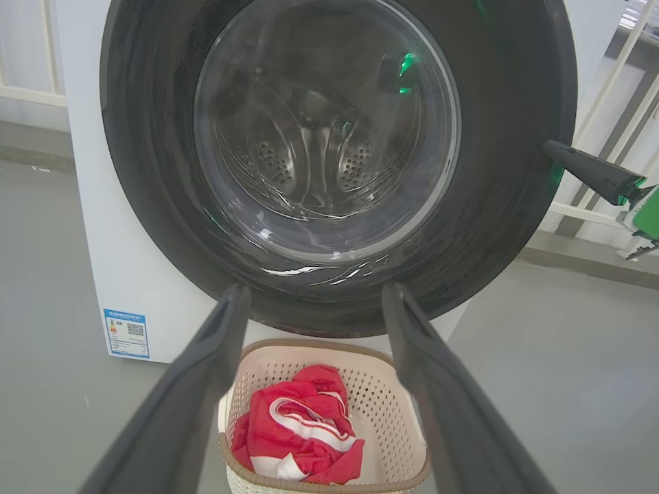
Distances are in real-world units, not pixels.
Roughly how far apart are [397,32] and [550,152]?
0.20 metres

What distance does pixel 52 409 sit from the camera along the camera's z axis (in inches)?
19.96

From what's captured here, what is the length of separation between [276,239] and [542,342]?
0.92 metres

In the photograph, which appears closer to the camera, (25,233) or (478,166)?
(478,166)

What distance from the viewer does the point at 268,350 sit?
0.56 meters

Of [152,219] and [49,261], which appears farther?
[49,261]

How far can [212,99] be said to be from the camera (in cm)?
41.2

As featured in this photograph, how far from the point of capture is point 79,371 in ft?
1.89

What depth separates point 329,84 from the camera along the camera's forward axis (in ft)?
1.39

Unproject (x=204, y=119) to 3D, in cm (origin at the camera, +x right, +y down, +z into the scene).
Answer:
(-15.6, -16.0, 42.2)

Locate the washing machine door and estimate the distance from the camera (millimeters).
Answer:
[493, 138], 376 millimeters

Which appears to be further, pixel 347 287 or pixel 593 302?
pixel 593 302

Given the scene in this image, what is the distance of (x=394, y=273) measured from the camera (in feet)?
1.50

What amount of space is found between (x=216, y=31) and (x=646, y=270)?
6.589 ft

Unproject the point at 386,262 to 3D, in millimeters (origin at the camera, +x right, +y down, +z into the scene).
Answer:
(78, 23, 463)

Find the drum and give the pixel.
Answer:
(315, 157)

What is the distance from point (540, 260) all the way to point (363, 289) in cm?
135.0

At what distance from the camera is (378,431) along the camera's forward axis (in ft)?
1.93

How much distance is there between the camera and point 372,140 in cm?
45.3
